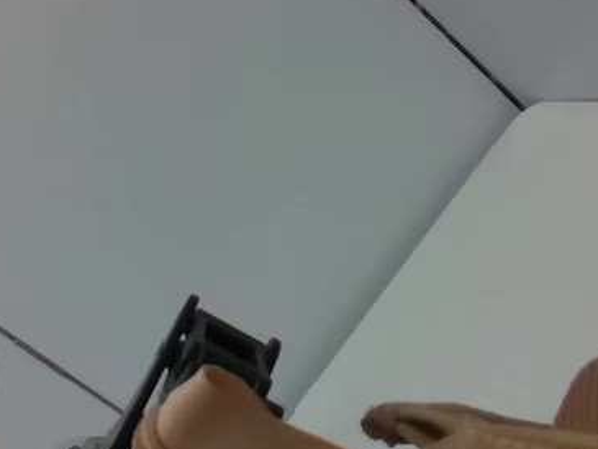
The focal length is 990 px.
Q1. Let me know the depth of the spot at (x=515, y=117). Roughly is fine.
A1. 85 centimeters

Q2. Let me know the depth of the spot at (x=113, y=181). Roughly is fine.
A2. 75 centimeters

Q3. Let me know the depth of the spot at (x=113, y=371). Roughly is fine.
A3. 77 centimeters

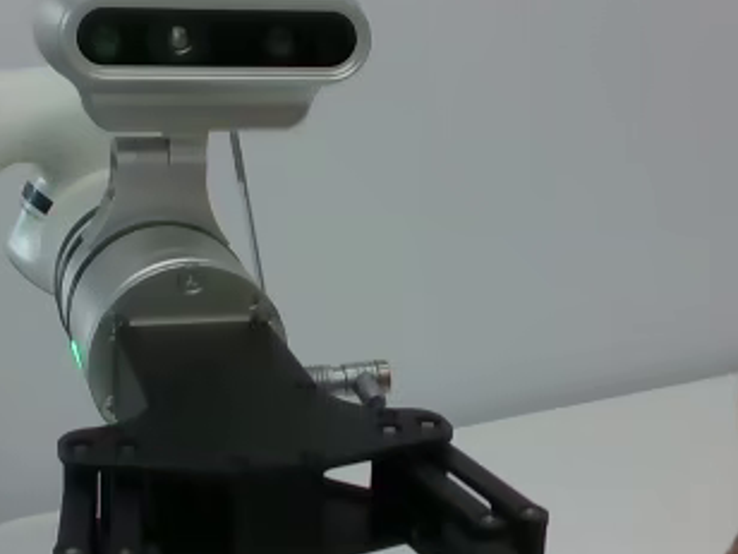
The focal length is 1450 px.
Q4. Let me know the depth of the spot at (x=427, y=178). Roughly is fine.
A4. 86 centimeters

Q5. Let me know the depth of the spot at (x=276, y=516). Roughly is fine.
A5. 35 centimeters

Q6. Let me know the depth of the spot at (x=652, y=550). Roughly is fine.
A6. 65 centimeters

